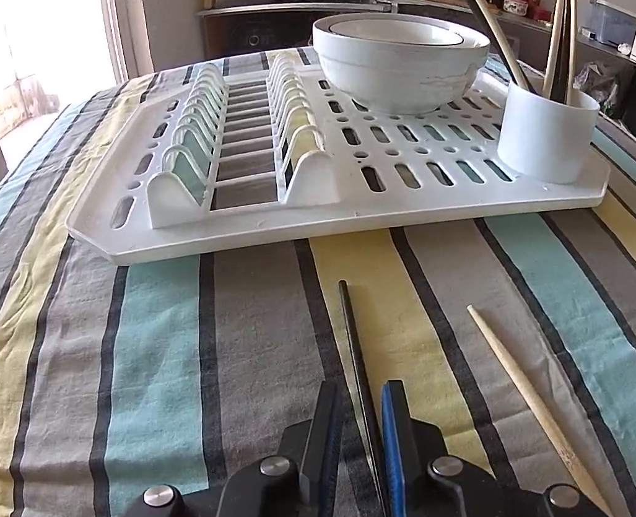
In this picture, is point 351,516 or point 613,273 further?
point 613,273

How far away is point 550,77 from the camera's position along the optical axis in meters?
0.224

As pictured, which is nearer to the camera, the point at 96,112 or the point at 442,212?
the point at 442,212

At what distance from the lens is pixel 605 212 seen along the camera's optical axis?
22.4 cm

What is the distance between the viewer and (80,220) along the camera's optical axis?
20.5cm

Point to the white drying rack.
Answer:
[431,207]

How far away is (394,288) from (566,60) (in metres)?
0.229

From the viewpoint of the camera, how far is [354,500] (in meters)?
0.111

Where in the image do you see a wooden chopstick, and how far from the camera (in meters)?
(525, 387), 0.134 meters

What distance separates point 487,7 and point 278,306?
0.224 m

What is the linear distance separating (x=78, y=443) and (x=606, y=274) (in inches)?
11.40

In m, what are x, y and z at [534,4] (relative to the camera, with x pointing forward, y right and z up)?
(1.103, 0.822, 1.072)

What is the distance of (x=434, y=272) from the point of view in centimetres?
18.5

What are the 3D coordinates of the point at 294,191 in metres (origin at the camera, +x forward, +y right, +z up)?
(0.204, -0.013, 0.037)

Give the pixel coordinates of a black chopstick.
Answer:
(354, 337)

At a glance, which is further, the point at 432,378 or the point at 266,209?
the point at 266,209

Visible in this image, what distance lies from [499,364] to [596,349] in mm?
57

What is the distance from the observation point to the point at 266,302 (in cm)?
17.5

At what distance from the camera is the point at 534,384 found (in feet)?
0.446

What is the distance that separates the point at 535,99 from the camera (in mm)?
199

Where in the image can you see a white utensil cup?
(545, 129)
